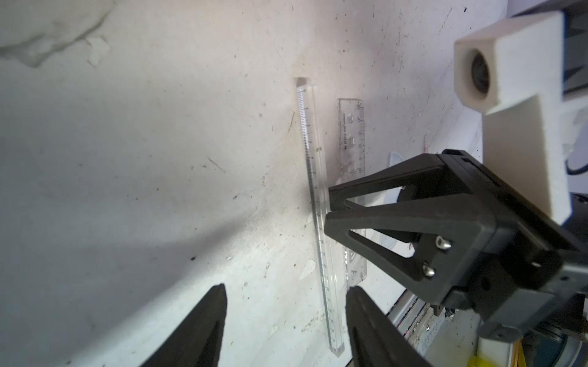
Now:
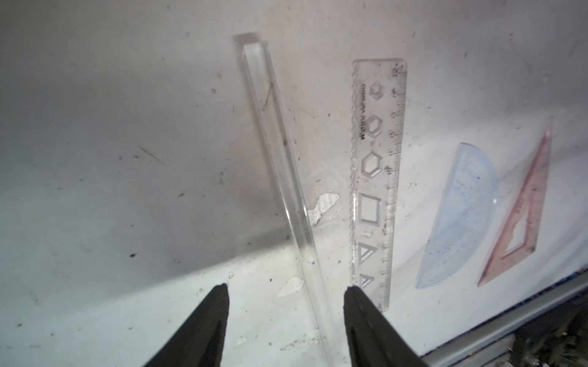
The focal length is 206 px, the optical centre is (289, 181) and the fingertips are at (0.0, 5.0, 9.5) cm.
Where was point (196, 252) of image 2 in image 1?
[243, 248]
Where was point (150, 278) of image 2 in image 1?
[206, 279]
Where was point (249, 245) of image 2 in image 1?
[280, 236]
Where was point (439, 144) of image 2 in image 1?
[380, 151]
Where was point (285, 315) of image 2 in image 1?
[304, 296]
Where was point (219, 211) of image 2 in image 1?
[261, 209]
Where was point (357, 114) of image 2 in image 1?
[342, 132]
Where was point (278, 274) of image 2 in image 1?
[299, 259]
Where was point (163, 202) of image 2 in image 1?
[221, 205]
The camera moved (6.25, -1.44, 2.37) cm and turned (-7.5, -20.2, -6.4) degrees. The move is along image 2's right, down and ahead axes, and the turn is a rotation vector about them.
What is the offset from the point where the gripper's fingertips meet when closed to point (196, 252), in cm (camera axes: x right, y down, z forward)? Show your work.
Match in image 1: (243, 248)
Lens distortion: small
With the camera's turn undone = (243, 248) rotated by (7.5, 20.2, 6.4) degrees = (311, 217)
Parallax in x = 311 - 196 = 115 px
Pixels from centre = 311 - 289 = 22 px
Depth = (focal length * move right - pixels from centre * move ahead) / parallax = (206 * 6.25 - 22 * 2.37) / 115 = (1287.5 - 52.14) / 115 = 1235.36 / 115 = 10.7 cm
Right of the camera ≈ -4.8 cm
Down from the camera ≈ 3.5 cm
Offset = (right, down, depth) - fingertips = (-4.8, 3.5, 10.7) - (0.0, 5.0, 9.5) = (-4.8, -1.5, 1.2) cm
Between the fingers? no
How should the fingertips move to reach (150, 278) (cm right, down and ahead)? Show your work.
Match in image 1: (206, 279)
Lens distortion: small
With the camera's turn undone = (206, 279) rotated by (7.5, 20.2, 6.4) degrees = (277, 237)
Parallax in x = 277 - 150 = 127 px
Pixels from centre = 277 - 289 = -12 px
Depth = (focal length * move right - pixels from centre * move ahead) / parallax = (206 * 6.25 - (-12) * 2.37) / 127 = (1287.5 - (-28.44)) / 127 = 1315.94 / 127 = 10.4 cm
Right of the camera ≈ -7.0 cm
Down from the camera ≈ 4.6 cm
Offset = (right, down, depth) - fingertips = (-7.0, 4.6, 10.4) - (0.0, 5.0, 9.5) = (-7.0, -0.4, 0.9) cm
Between the fingers? no
